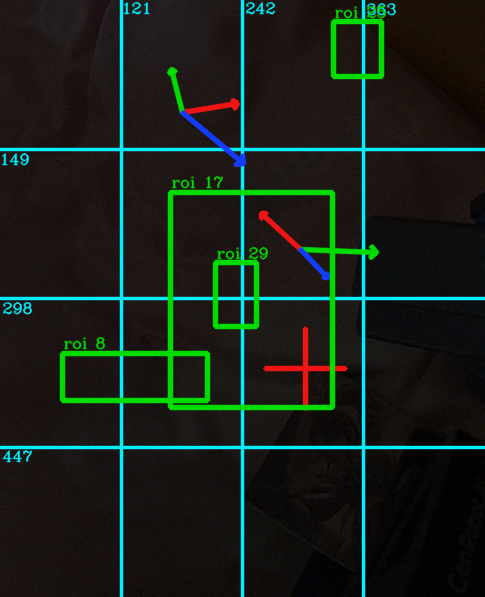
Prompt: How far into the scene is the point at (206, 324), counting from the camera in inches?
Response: Around 9.8 inches.

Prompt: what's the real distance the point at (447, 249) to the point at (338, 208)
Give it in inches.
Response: Looks like 3.8 inches.

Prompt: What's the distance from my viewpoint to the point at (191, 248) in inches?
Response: Around 10.3 inches.

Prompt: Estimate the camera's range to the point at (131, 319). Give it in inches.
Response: Its depth is about 10.2 inches.

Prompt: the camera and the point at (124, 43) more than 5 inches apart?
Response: yep

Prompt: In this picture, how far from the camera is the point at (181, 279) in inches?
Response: Roughly 10.2 inches from the viewpoint.

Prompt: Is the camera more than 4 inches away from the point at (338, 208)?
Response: yep

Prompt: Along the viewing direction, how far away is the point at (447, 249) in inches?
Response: Around 5.4 inches.

